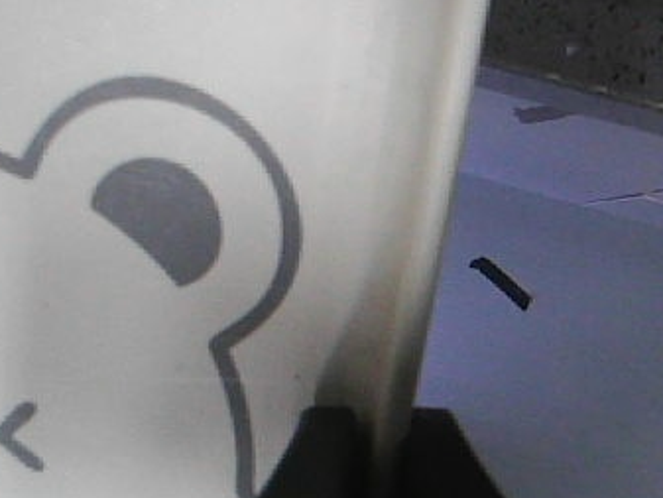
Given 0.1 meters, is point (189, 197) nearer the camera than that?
No
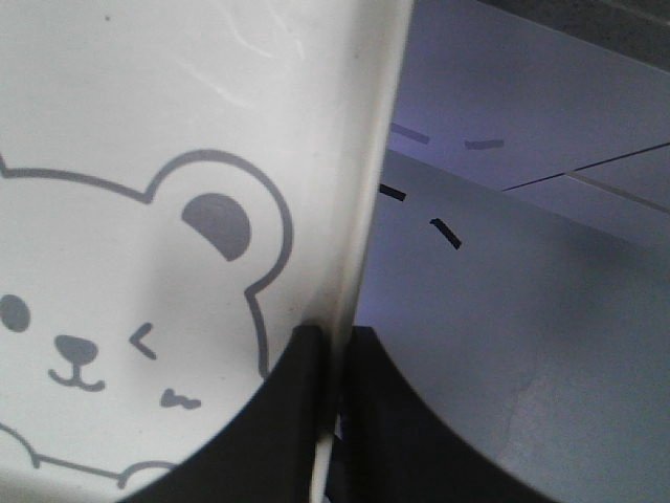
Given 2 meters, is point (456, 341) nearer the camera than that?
Yes
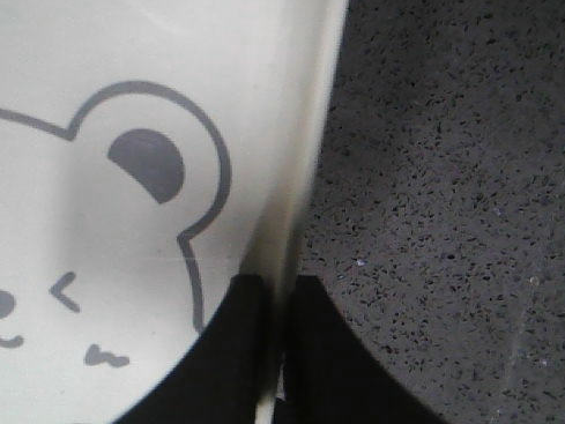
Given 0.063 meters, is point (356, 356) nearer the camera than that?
No
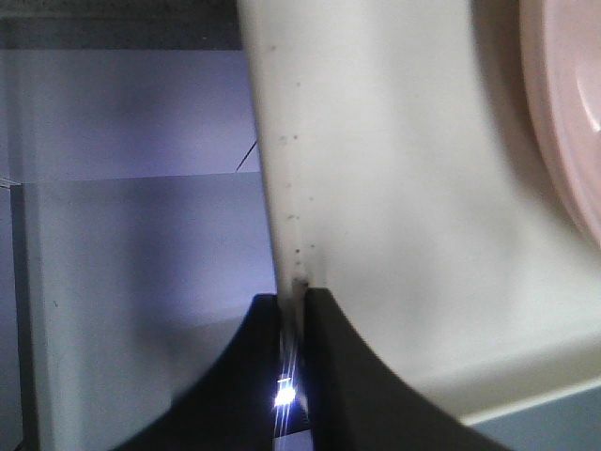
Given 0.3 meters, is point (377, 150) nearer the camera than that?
Yes
